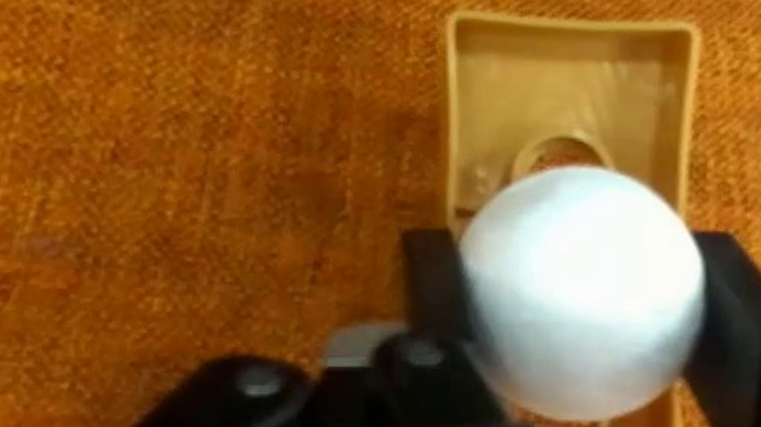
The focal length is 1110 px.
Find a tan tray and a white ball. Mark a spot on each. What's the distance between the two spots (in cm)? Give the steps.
Tan tray: at (568, 92), depth ≈ 18.9 cm
White ball: at (576, 246), depth ≈ 14.7 cm
Gap in the image plane ≈ 2.4 cm
Depth gap = 18.9 − 14.7 = 4.2 cm
Total distance = √(gap in the image plane² + depth gap²) = √(2.4² + 4.2²) = 4.8 cm
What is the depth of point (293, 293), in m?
0.19
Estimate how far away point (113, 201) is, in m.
0.19
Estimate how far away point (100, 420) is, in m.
0.18
